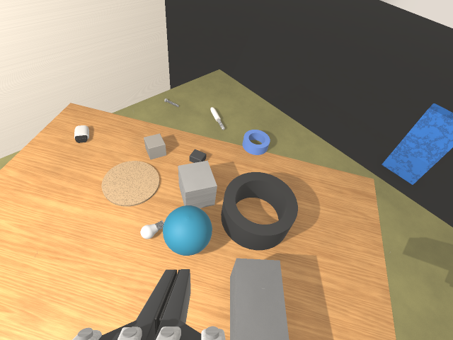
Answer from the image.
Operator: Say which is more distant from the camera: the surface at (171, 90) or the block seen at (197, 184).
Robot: It's the surface at (171, 90).
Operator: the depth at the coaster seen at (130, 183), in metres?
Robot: Approximately 0.445 m.
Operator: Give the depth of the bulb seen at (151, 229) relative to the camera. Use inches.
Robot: 15.1 in from the camera.
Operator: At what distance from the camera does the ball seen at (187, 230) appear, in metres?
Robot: That's 0.339 m.
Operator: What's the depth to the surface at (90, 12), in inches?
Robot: 25.2 in from the camera.
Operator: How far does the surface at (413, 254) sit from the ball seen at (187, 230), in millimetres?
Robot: They're about 354 mm apart.
